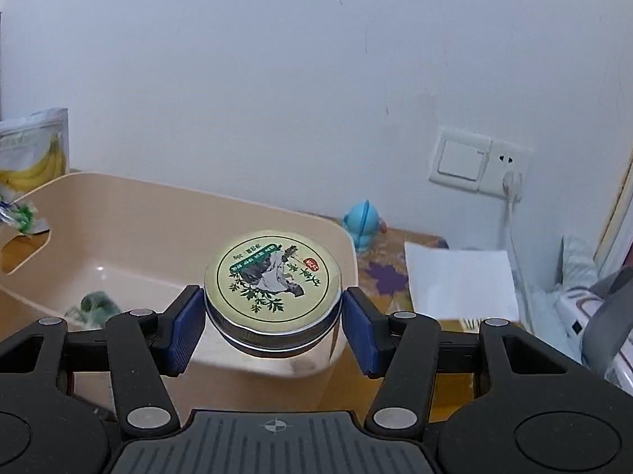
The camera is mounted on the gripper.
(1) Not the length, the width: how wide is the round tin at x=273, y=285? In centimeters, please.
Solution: 4.5cm
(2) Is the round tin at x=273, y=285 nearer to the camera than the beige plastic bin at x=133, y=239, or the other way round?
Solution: the round tin
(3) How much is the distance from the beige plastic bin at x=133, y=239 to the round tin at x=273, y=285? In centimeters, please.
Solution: 32.8cm
